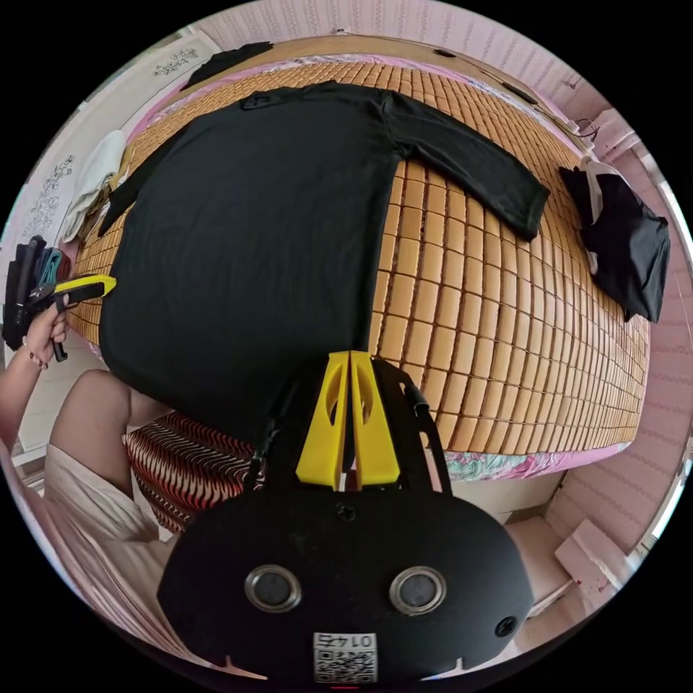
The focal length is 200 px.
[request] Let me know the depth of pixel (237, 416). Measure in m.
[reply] about 0.249 m
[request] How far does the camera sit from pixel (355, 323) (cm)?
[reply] about 23.0 cm
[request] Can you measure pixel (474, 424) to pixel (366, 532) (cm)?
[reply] about 25.7 cm
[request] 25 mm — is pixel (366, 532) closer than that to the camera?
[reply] no
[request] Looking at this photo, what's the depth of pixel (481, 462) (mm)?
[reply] about 244 mm
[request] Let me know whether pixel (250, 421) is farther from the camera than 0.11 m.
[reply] yes
